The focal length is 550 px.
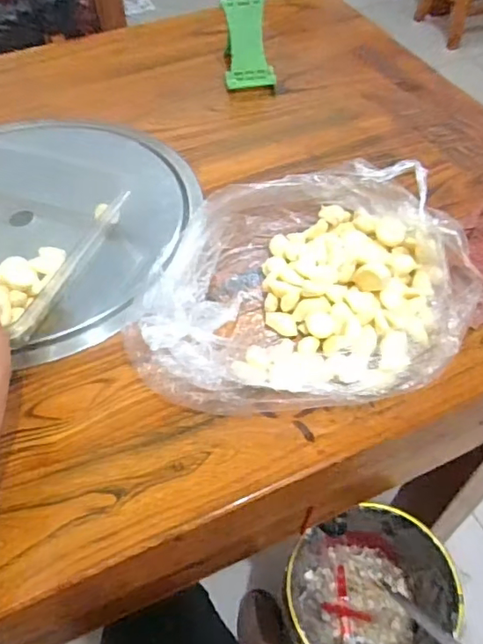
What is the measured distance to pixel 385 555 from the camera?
3.061ft

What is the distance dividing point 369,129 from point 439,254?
26.2cm

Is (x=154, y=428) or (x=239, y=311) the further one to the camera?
(x=239, y=311)

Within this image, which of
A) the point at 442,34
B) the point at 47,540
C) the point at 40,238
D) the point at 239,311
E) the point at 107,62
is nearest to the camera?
the point at 47,540

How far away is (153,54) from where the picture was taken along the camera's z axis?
2.770ft

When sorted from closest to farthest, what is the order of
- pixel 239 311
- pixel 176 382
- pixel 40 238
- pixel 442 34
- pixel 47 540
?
pixel 47 540
pixel 176 382
pixel 239 311
pixel 40 238
pixel 442 34

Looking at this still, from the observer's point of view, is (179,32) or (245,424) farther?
(179,32)

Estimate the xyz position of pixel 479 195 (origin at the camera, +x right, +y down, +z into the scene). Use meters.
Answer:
(0.267, -0.141, 0.618)

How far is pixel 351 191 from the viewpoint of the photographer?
1.770 ft

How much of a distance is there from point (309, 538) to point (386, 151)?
557mm

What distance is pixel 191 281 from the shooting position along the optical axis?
516 mm

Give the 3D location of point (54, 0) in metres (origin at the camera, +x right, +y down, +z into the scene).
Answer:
(-0.576, -0.988, 1.774)

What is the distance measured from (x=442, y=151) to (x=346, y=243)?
0.24m

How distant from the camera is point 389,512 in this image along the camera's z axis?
2.786 feet

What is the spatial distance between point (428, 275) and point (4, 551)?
41.6cm

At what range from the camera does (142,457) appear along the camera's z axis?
43.3 cm

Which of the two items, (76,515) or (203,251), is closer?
(76,515)

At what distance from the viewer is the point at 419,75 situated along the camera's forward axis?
2.625 feet

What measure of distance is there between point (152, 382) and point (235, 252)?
0.588ft

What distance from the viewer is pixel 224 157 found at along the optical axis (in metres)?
0.69

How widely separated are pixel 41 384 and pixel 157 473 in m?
0.14

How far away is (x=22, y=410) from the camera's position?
18.27 inches

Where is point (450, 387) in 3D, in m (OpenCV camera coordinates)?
(0.178, 0.056, 0.460)
